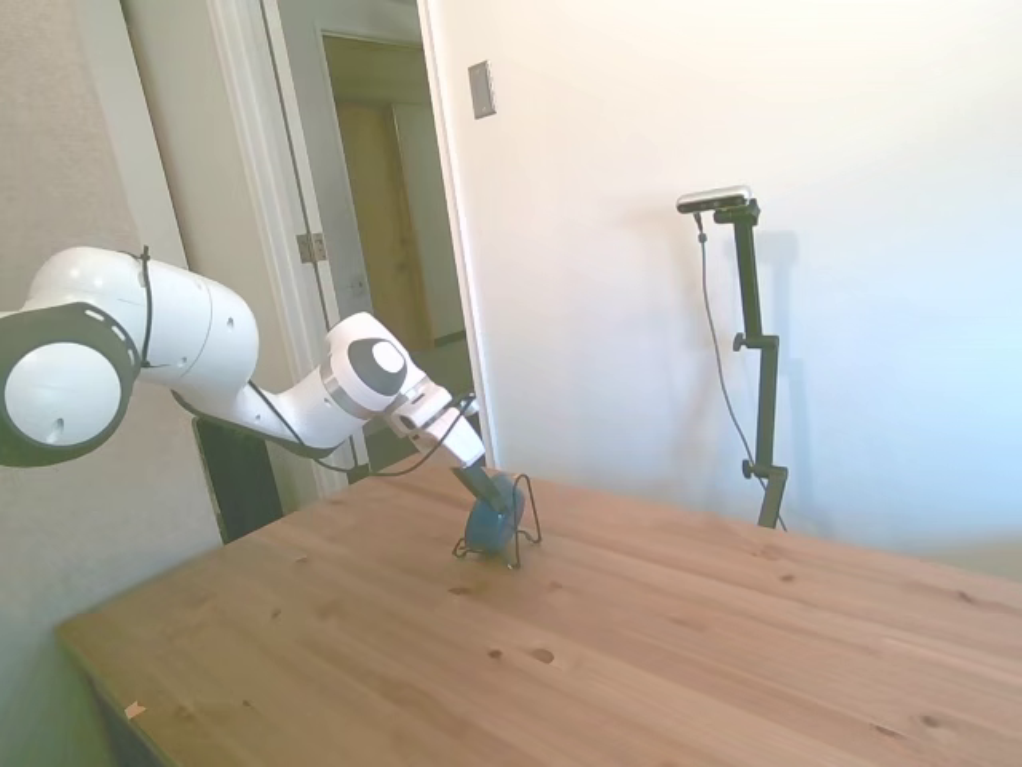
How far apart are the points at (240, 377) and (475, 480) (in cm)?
37.1
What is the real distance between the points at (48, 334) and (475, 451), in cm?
50.0
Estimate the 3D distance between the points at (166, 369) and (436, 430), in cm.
34.3
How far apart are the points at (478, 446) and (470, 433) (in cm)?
2.0
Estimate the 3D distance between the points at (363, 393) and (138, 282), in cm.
29.6
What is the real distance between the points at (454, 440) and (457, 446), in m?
0.009
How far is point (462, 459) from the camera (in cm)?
81.8
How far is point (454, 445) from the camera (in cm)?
81.5
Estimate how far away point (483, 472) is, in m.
0.890
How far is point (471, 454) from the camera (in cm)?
82.1
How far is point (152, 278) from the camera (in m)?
0.530
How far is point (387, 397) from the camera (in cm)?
78.4
